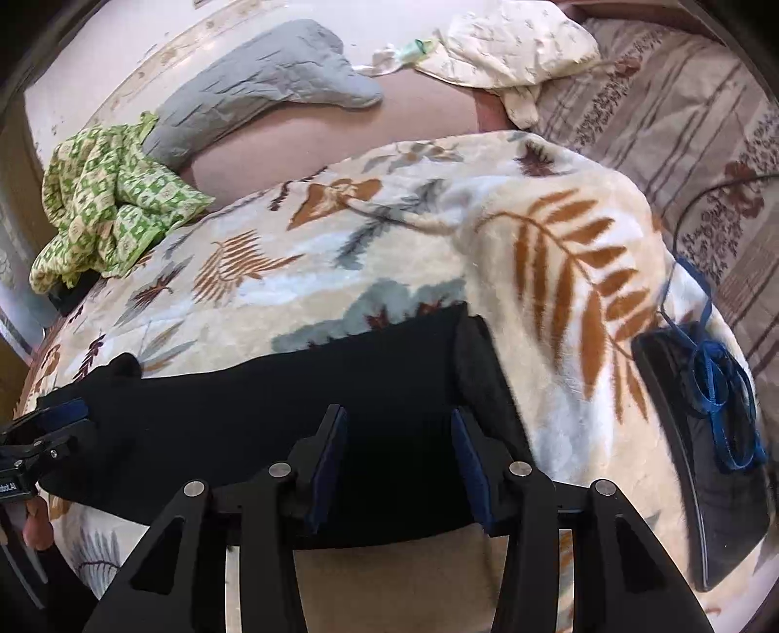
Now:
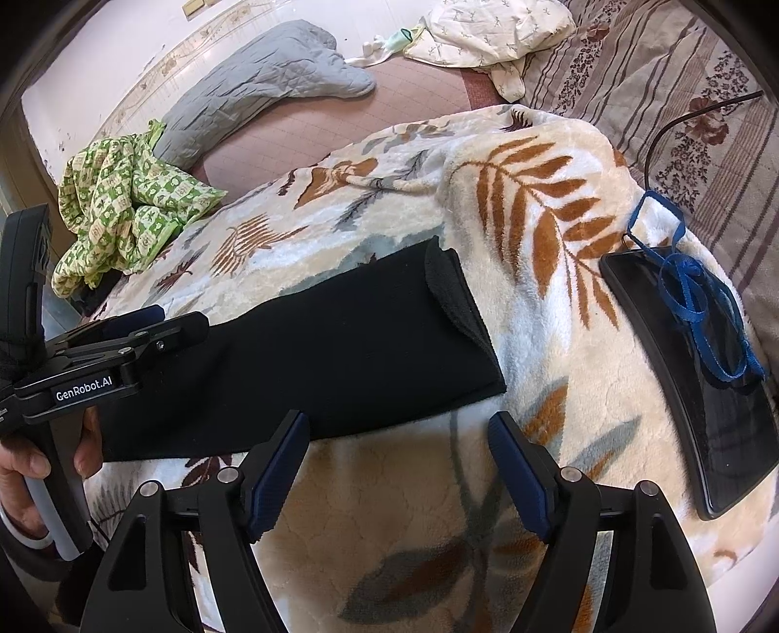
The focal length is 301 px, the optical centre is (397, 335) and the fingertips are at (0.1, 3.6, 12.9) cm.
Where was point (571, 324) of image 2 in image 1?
[612, 427]
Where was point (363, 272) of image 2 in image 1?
[382, 338]
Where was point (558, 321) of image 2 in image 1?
[603, 428]
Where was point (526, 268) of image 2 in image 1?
[571, 359]
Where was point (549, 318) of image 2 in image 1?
[594, 423]
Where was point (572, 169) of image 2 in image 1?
[614, 234]
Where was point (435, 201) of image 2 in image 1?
[453, 245]
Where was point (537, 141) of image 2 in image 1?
[579, 197]
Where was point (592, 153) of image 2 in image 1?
[634, 217]
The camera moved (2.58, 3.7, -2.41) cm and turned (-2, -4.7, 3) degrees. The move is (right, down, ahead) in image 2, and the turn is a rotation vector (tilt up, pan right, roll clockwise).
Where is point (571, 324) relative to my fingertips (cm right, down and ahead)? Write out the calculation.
Match in image 1: (612, 427)
Lens distortion: too large to triangulate
Estimated depth ~ 11.9 cm
Right of the camera ~ 7.8 cm
Down from the camera ~ -0.5 cm
From the fingertips = (right, down, depth) - fingertips = (7.8, -0.5, 11.9) - (0.1, 3.6, 12.9) = (7.7, -4.1, -1.0) cm
Between the fingers? no
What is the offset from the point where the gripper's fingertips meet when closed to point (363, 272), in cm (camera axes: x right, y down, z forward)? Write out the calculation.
Match in image 1: (382, 338)
Lens distortion: small
With the camera's turn undone = (382, 338) rotated by (2, 4.7, -3) degrees = (407, 328)
Parallax in y = 328 - 272 = 56 px
Pixels from centre = 328 - 335 = -7 px
Depth = (focal length * move down - pixels from centre * move ahead) / parallax = (301 * 3.7 - (-7) * (-2.41)) / 56 = (1113.7 - 16.87) / 56 = 1096.83 / 56 = 19.6 cm
Right of the camera = (x - centre x) * depth / focal length = (363 - 397) * 19.6 / 301 = -2.2 cm
Down from the camera = (y - centre y) * depth / focal length = (272 - 335) * 19.6 / 301 = -4.1 cm
From the fingertips = (right, down, depth) - fingertips = (-2.2, -4.1, 19.6) - (0.1, 3.6, 12.9) = (-2.3, -7.7, 6.7) cm
Between the fingers? no
